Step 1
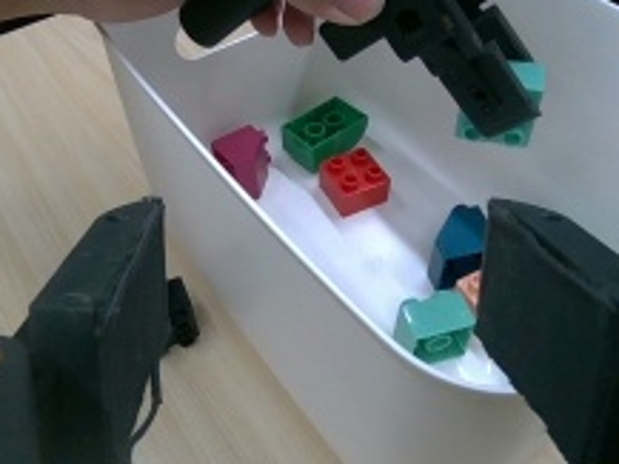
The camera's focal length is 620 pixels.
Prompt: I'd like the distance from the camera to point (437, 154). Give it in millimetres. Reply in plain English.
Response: Looks like 393 mm.

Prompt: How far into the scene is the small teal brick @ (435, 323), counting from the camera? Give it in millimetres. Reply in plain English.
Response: Around 294 mm.

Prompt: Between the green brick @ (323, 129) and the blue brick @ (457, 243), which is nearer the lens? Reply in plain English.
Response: The blue brick is closer.

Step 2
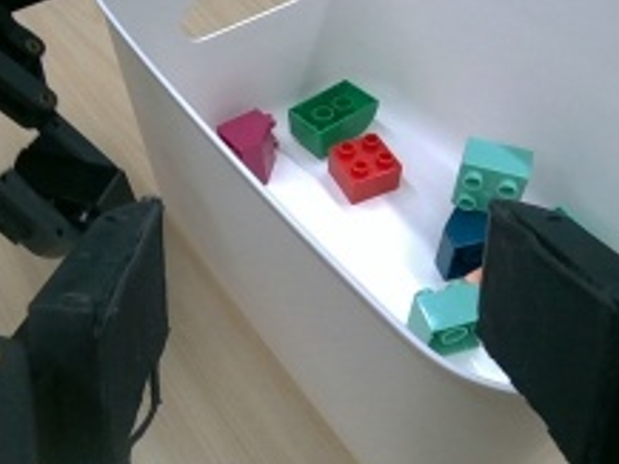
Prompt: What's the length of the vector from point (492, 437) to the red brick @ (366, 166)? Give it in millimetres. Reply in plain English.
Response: roughly 203 mm

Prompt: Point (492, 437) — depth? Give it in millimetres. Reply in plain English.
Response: The camera is 174 mm from point (492, 437).

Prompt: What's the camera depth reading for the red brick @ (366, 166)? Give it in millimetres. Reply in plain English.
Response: Roughly 353 mm.

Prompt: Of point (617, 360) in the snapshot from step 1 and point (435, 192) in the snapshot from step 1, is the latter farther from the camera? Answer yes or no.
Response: yes

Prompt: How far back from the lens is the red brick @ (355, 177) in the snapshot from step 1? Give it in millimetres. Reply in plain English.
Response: 364 mm.

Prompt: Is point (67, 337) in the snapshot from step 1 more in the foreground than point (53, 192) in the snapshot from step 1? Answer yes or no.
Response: yes

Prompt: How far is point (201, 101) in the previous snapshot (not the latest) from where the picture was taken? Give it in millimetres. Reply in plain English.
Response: It's 360 mm away.

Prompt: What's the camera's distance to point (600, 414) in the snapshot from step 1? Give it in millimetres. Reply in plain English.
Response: About 77 mm from the camera.

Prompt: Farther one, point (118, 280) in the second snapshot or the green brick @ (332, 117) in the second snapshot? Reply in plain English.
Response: The green brick @ (332, 117) in the second snapshot is further.

